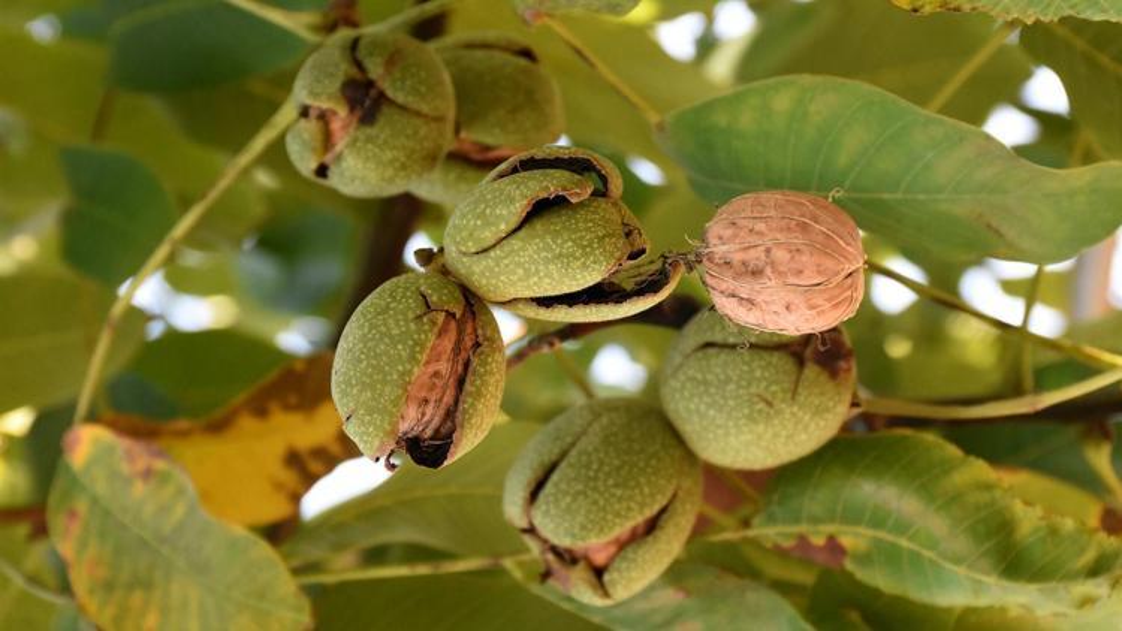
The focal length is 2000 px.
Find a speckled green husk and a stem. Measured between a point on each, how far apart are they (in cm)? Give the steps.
Speckled green husk: pixel (606, 494), depth ~ 50.1 cm
Stem: pixel (169, 248), depth ~ 53.6 cm
Gap in the image plane ~ 13.2 cm
Depth gap = 53.6 - 50.1 = 3.5 cm
Total distance = sqrt(gap in the image plane**2 + depth gap**2) = sqrt(13.2**2 + 3.5**2) = 13.7 cm
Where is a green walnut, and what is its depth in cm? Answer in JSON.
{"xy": [555, 239], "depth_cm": 44.1}
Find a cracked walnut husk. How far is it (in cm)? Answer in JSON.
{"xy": [419, 371], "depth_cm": 43.7}
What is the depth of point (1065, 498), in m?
0.582
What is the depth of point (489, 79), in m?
0.542
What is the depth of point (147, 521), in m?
0.530
